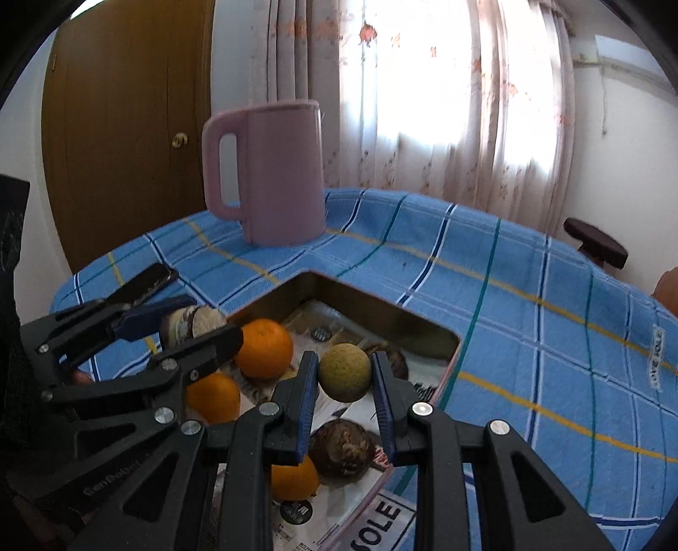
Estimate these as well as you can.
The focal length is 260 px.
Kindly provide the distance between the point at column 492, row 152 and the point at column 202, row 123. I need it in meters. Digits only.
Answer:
1.411
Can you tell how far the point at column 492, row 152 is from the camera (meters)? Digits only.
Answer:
1.100
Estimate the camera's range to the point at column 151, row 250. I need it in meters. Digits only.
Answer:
0.334
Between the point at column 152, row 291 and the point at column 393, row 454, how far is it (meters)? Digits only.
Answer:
0.332
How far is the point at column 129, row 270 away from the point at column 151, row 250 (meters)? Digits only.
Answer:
0.051
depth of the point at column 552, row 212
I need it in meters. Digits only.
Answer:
1.562
